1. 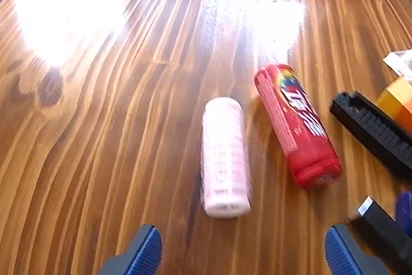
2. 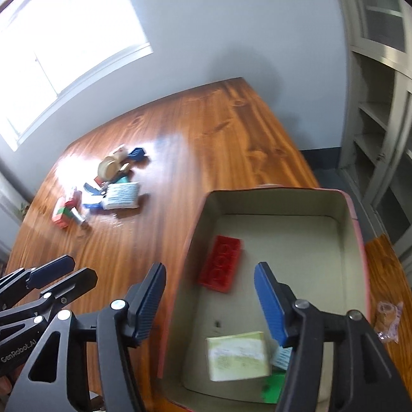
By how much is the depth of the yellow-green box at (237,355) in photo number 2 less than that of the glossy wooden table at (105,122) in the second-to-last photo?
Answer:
0.059m
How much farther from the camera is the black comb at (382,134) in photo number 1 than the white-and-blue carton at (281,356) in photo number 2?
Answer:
0.061m
